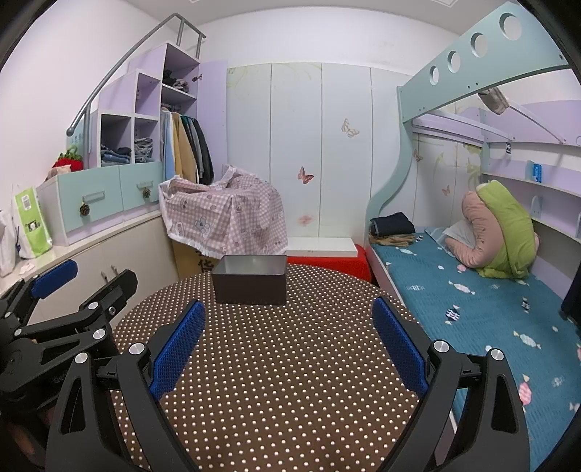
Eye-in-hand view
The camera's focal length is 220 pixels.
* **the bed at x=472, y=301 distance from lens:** 0.770 m
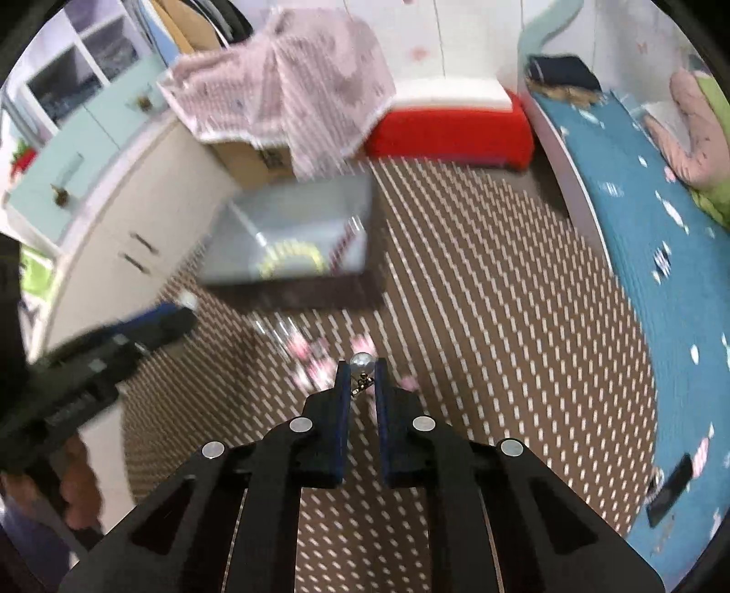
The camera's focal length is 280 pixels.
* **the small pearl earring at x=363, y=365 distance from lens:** 0.127 m
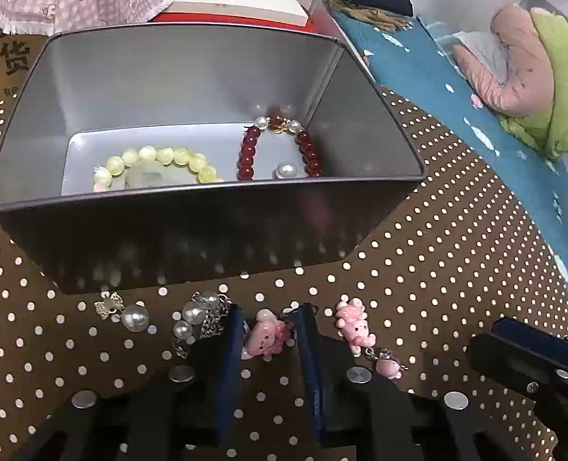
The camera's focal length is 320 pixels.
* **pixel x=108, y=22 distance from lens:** 0.575 m
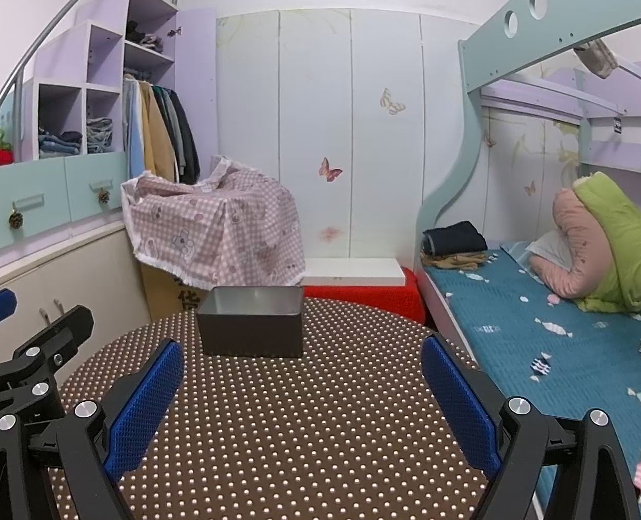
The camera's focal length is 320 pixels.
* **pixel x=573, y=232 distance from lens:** 1.126 m
